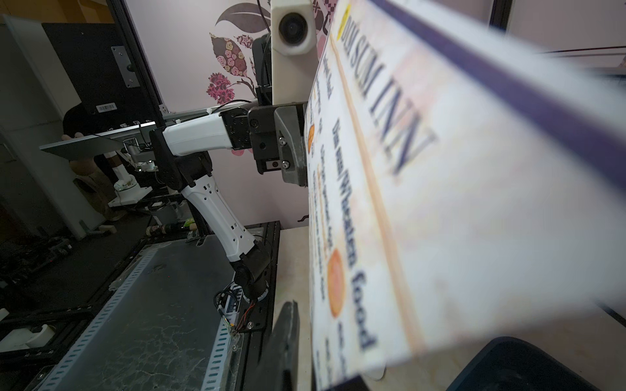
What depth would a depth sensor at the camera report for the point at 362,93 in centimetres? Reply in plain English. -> The distance between the lens and the point at 362,93 is 6.8 cm.
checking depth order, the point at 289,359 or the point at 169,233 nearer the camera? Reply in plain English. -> Looking at the point at 289,359 and the point at 169,233, the camera sits closer to the point at 289,359.
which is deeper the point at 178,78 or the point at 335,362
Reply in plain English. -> Comparing the point at 178,78 with the point at 335,362, the object at greater depth is the point at 178,78.
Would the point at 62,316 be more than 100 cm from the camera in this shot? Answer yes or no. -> no
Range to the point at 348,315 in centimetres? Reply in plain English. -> In camera coordinates, the point at 348,315 has a depth of 6.4 cm.
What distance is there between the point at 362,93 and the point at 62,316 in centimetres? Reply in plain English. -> Straight-line distance, the point at 362,93 to the point at 62,316: 97.5 cm.
